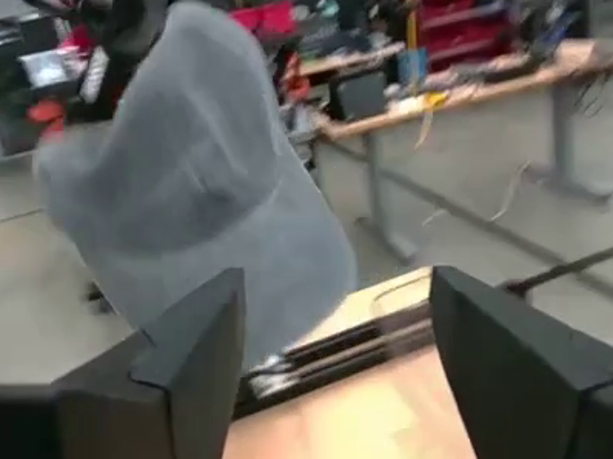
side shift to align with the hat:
left: 63 millimeters
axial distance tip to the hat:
139 millimeters
